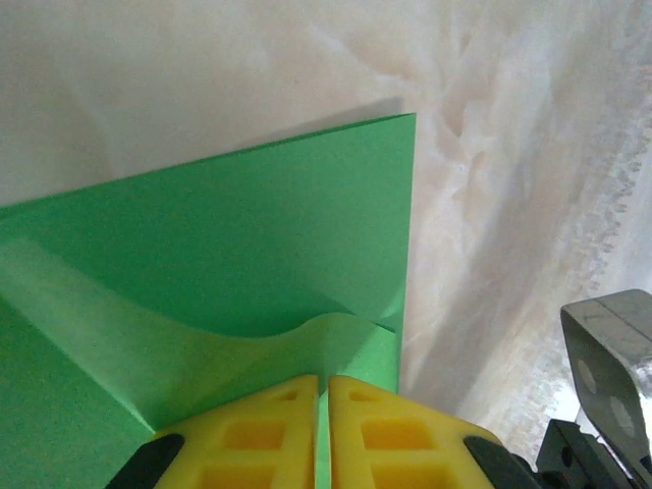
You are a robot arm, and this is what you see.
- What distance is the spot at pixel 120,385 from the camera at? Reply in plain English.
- From the lens, the spot at pixel 120,385 is about 60 mm away.
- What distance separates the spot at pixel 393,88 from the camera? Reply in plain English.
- Judging by eye, the spot at pixel 393,88 is 85 mm from the camera.
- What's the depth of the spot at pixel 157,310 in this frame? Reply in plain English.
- The picture puts the spot at pixel 157,310 at a depth of 61 mm.
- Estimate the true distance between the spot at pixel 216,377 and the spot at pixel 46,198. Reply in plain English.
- From the spot at pixel 216,377 to the spot at pixel 46,198 it is 42 mm.
